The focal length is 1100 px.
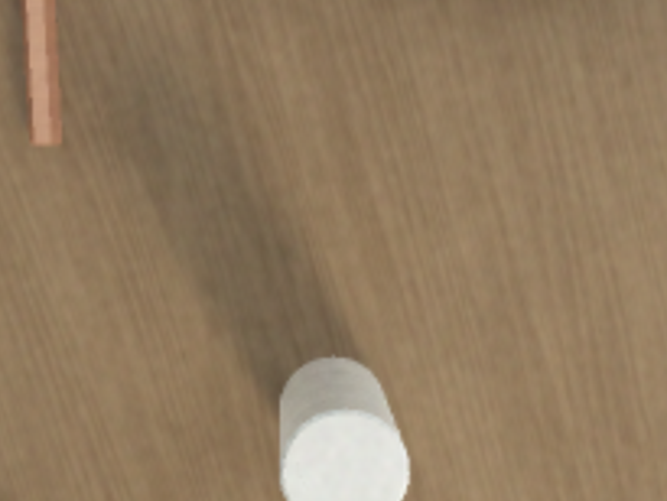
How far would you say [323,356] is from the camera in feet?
0.946

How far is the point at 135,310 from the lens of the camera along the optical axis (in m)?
0.285

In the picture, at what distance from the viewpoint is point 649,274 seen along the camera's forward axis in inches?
11.42

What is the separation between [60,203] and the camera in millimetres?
281

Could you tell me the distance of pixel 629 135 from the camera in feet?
0.938

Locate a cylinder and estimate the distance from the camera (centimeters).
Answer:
(340, 447), 23.3 centimeters
